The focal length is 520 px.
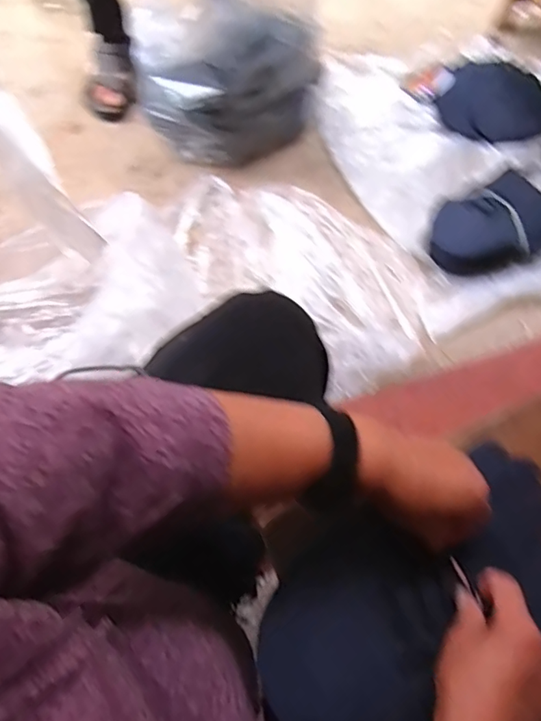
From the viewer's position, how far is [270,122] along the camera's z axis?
1.110m

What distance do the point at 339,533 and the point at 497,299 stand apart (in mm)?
739

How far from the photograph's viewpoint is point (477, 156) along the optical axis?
3.792 ft

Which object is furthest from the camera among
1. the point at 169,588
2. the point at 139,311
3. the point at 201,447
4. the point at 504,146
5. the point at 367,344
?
the point at 504,146

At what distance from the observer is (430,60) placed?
128.5 centimetres

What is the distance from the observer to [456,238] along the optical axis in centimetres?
103.5

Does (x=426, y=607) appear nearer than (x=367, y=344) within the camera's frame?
Yes

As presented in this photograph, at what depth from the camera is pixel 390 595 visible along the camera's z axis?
40.0 centimetres

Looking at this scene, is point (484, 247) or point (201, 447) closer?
point (201, 447)

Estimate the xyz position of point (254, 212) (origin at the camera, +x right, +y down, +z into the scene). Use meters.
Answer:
(-0.031, -0.300, 1.053)

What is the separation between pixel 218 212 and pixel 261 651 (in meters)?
0.888

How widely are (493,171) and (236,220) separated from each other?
0.583 metres

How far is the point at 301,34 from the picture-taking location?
1.020 meters

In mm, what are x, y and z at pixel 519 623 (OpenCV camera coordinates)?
(171, 180, 354)

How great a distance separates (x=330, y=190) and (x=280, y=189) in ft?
0.382

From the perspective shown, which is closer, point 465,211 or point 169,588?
point 169,588

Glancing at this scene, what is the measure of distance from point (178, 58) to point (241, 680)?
1003 millimetres

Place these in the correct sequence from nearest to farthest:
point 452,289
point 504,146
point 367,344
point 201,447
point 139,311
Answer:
point 201,447 → point 139,311 → point 367,344 → point 452,289 → point 504,146

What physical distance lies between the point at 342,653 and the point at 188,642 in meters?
0.114

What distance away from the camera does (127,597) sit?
35.6cm

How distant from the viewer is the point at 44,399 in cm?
26.1

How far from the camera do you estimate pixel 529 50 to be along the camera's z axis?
1323mm

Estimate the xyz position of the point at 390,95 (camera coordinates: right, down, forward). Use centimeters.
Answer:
(29.5, -65.1, 125.8)
